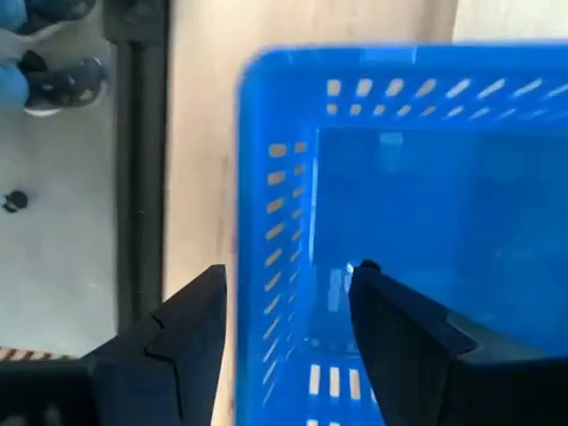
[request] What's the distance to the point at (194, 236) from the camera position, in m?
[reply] I'd estimate 0.148 m.
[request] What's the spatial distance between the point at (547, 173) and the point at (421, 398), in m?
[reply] approx 0.096 m
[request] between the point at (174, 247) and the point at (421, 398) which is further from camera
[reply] The point at (174, 247) is more distant.
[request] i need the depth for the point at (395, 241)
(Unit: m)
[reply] That's 0.141 m.
